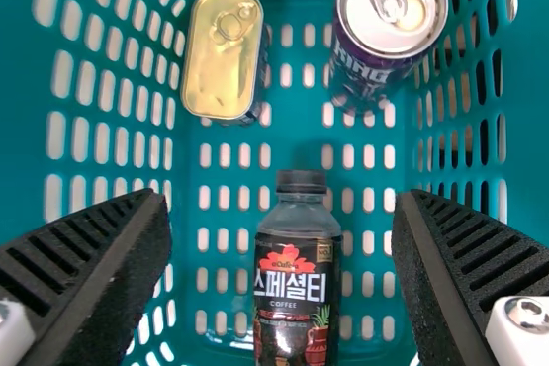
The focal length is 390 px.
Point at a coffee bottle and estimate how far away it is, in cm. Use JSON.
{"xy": [296, 316], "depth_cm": 26.7}
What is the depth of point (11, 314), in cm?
6.3
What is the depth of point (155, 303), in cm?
30.2
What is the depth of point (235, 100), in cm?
29.7
